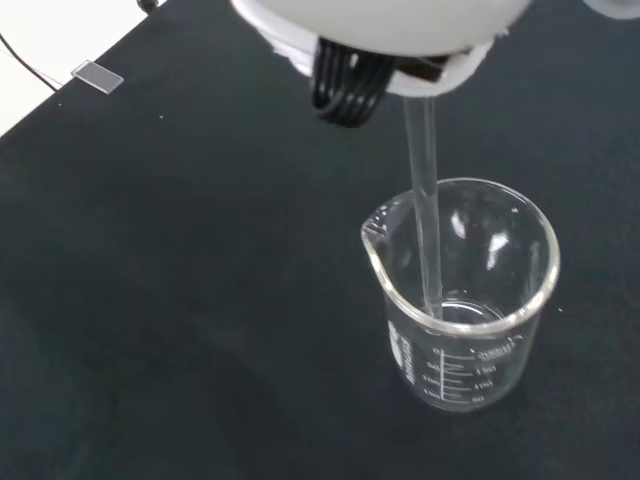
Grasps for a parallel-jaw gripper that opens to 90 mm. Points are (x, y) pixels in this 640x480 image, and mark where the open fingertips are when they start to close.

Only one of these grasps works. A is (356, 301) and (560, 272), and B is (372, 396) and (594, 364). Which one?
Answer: A

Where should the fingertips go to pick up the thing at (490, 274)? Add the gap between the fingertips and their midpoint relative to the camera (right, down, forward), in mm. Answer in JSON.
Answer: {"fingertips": [[346, 278], [569, 293]], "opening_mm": 90, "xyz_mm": [54, 19, 254]}

